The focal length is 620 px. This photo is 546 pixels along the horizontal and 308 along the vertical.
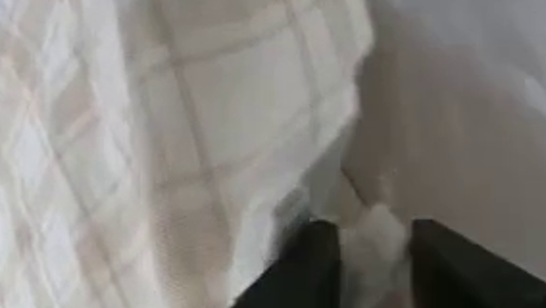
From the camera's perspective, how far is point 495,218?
0.507 ft

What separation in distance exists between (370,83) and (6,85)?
0.951 feet

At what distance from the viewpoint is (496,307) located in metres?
0.070

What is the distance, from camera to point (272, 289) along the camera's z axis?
7.8cm

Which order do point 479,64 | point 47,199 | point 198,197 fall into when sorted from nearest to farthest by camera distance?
point 479,64 < point 198,197 < point 47,199

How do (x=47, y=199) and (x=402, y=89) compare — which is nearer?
(x=402, y=89)

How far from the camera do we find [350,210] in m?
0.184

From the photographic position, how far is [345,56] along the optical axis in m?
0.180

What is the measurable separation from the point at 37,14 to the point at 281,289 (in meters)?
0.329

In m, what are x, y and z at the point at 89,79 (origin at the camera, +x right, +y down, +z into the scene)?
(-0.091, -0.037, 0.317)

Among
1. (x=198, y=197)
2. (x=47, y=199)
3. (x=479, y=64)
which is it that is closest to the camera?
(x=479, y=64)

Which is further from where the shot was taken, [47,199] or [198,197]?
[47,199]

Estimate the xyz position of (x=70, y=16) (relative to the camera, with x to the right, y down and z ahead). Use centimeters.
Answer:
(-10.5, -7.2, 33.3)

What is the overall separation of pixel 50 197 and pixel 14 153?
0.197 ft

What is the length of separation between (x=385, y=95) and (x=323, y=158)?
2.8cm

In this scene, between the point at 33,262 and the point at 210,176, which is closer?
the point at 210,176

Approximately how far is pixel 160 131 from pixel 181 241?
0.036 m

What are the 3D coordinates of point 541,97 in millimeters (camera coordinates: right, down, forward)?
(64, -14, 145)

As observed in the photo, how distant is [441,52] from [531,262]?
6.0 cm

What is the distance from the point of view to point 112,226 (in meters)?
0.303

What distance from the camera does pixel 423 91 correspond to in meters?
0.171

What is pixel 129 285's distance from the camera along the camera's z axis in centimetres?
28.9

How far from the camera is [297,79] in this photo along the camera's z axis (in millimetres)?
189
